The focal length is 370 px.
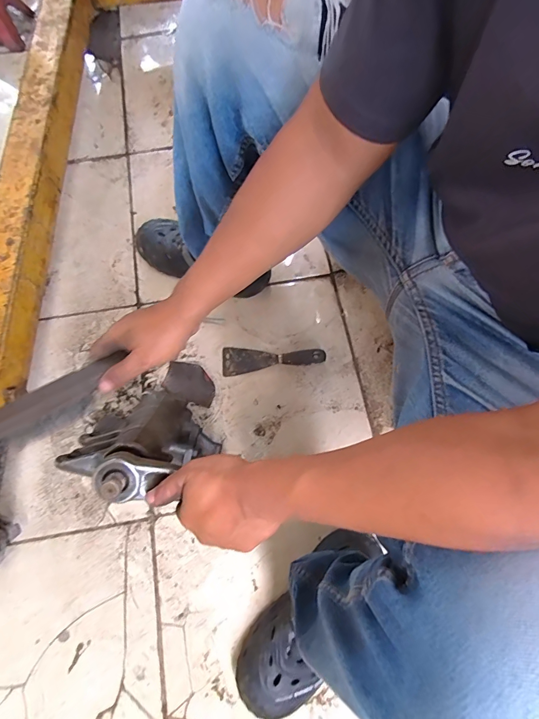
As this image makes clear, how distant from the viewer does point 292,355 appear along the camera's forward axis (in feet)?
2.270

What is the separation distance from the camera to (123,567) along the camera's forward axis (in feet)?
1.955

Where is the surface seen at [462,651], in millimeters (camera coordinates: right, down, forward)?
(96, 145, 182)

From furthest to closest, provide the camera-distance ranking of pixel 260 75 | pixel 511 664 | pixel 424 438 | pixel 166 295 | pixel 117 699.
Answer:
pixel 166 295 > pixel 117 699 > pixel 260 75 > pixel 424 438 > pixel 511 664

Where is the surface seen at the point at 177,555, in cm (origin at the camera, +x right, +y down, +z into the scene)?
(-15.2, 32.4, 60.4)

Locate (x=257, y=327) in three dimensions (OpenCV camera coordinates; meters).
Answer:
(-0.024, -0.065, 0.738)

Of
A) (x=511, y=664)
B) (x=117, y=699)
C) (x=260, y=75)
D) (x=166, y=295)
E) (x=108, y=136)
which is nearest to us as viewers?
(x=511, y=664)

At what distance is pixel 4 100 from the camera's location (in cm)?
92.6

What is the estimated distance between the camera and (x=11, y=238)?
0.591 meters

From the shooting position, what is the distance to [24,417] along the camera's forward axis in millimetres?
377

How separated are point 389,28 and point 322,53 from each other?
0.400 feet

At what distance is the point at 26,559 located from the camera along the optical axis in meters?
0.594

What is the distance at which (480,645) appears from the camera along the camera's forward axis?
17.8 centimetres

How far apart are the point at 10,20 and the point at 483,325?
53.62 inches

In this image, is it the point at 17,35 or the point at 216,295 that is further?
the point at 17,35

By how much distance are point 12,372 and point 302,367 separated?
476 millimetres

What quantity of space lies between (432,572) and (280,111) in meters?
0.410

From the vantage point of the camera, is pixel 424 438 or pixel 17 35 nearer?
pixel 424 438

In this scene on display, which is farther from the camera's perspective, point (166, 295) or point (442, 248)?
point (166, 295)

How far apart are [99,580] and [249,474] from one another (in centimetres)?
45.5

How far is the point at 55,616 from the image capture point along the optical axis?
0.573m

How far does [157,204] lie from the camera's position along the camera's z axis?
823mm

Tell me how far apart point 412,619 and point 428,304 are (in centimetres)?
27.0
